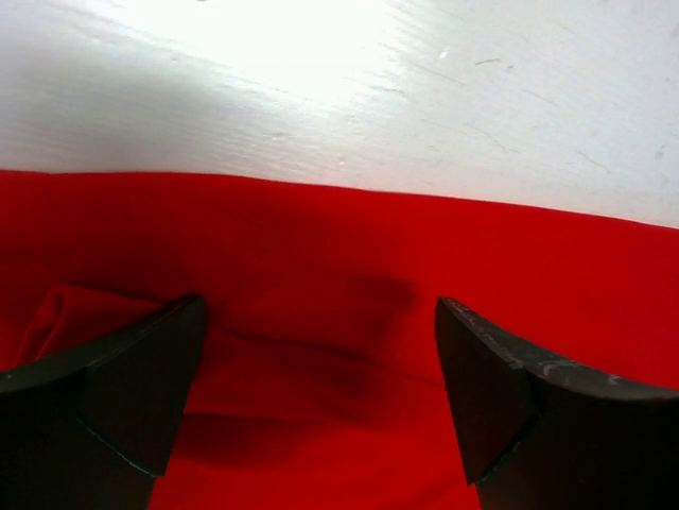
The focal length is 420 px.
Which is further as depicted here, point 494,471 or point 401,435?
point 401,435

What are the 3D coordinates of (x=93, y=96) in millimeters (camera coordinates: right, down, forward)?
(-67, -46, 116)

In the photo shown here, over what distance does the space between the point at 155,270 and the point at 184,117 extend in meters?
0.05

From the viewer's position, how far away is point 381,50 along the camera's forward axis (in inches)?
5.35

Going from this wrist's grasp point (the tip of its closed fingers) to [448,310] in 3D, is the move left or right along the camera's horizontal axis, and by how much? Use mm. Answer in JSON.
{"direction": "right", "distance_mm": 42}

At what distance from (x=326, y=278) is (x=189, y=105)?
7.5 cm

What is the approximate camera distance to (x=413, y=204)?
0.16 m

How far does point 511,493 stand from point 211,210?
11.1cm

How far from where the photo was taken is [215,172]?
13.5 cm

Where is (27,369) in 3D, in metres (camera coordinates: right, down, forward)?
(-0.062, 0.022, 0.083)

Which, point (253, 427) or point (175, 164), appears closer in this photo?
point (175, 164)

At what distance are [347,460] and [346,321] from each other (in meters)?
0.07

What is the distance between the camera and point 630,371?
0.24 m

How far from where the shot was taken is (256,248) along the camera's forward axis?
5.65 inches

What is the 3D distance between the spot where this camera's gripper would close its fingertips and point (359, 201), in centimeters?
4.1

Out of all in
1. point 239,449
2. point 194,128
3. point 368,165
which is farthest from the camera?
point 239,449

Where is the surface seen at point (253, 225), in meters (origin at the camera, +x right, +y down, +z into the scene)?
(-0.026, -0.011, 0.141)

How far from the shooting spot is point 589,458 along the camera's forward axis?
0.06 metres

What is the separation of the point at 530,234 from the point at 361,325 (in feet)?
0.29

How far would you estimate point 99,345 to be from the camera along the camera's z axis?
0.10m

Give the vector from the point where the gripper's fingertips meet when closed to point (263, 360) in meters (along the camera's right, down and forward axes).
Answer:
(-0.021, 0.023, 0.013)

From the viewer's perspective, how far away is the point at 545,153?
174mm

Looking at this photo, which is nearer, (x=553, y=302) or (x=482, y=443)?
(x=482, y=443)

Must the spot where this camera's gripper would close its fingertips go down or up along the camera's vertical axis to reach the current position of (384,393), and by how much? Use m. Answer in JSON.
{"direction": "down", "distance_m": 0.043}

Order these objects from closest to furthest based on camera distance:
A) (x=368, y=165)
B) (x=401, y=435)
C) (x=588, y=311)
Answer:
(x=368, y=165) → (x=401, y=435) → (x=588, y=311)

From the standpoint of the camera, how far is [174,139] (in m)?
0.13

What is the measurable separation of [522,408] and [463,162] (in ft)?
0.35
